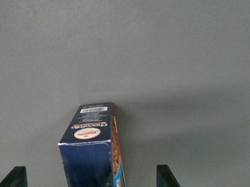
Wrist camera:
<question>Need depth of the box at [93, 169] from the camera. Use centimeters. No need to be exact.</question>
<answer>19 cm.</answer>
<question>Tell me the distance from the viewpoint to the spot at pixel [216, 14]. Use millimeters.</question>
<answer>280 mm.</answer>
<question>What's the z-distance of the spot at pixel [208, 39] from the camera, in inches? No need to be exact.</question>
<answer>11 in.</answer>
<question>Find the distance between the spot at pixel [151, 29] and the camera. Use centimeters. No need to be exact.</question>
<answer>28 cm.</answer>
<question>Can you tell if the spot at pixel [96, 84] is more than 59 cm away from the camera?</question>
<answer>No.</answer>
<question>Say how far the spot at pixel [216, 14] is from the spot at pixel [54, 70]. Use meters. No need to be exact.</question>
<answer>0.22 m.</answer>
